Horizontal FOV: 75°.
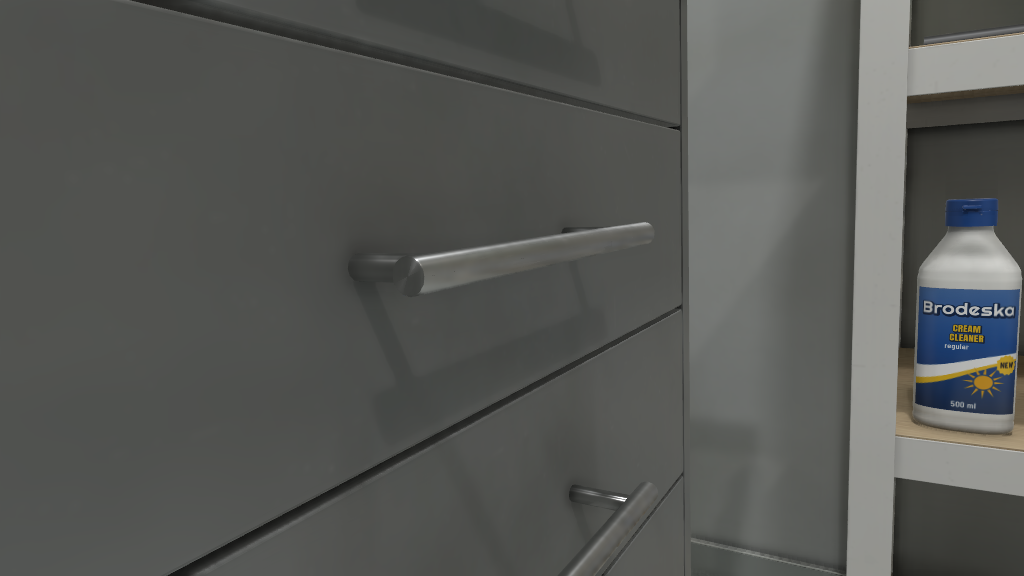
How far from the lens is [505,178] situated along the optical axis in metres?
0.31

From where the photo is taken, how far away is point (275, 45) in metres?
0.20

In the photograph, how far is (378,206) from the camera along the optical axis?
0.772 ft

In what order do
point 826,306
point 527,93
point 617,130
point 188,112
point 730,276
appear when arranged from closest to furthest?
1. point 188,112
2. point 527,93
3. point 617,130
4. point 826,306
5. point 730,276

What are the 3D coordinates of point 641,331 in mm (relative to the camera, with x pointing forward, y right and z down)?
(476, 92, 31)

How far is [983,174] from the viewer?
0.90 metres

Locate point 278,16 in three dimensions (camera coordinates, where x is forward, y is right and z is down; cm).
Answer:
(19.6, -6.8, -7.9)

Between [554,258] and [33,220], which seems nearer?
[33,220]

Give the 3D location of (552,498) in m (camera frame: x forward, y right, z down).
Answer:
(0.361, 0.022, 0.113)

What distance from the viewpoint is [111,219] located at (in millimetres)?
157

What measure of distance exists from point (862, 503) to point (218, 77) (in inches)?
26.74

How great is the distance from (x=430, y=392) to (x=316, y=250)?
8.1 centimetres

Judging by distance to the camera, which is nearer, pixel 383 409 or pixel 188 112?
pixel 188 112

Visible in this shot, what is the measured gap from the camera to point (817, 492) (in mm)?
1065

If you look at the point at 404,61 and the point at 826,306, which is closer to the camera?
the point at 404,61

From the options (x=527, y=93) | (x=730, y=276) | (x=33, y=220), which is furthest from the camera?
(x=730, y=276)

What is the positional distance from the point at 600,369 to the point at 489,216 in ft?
0.51

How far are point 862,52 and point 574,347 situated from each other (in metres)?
0.43

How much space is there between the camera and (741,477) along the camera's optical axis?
44.20 inches

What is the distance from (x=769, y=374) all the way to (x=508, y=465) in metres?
0.87

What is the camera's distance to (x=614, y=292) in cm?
42.9

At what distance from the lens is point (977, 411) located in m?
0.61

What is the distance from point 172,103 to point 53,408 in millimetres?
77
